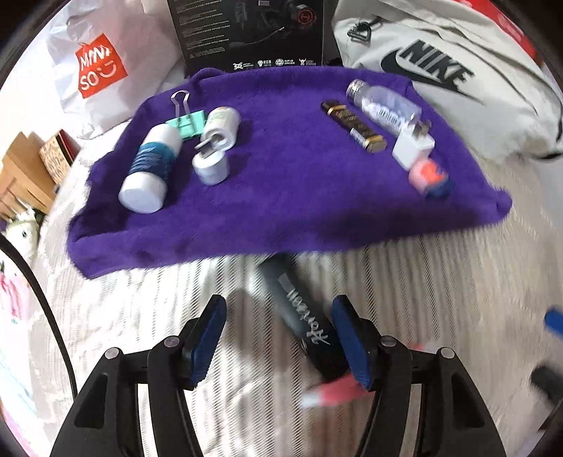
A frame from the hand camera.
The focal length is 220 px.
Input: Give the 3D distance separating the surface at (391, 145) and the surface at (314, 288).
Output: 0.152 meters.
Input: What's the range from the camera to the surface at (251, 422)?
Output: 0.095 meters.
Input: Please identify which of the surface at (172, 97) and the surface at (187, 316) is nearest the camera.
Output: The surface at (187, 316).
Input: Which sits in front relative to the camera, the surface at (391, 145) or the surface at (146, 346)?
Output: The surface at (146, 346).
Input: Length of the straight line joining the surface at (172, 97) and the surface at (146, 346)?
Output: 0.225 meters.
